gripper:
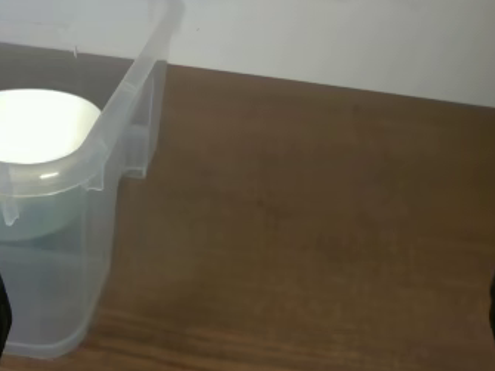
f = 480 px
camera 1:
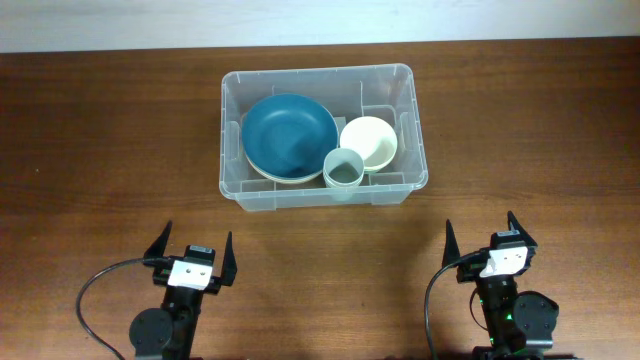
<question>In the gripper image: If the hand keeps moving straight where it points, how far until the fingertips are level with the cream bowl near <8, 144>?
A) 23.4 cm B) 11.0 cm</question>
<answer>A</answer>
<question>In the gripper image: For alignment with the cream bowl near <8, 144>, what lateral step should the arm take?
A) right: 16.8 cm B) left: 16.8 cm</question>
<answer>B</answer>
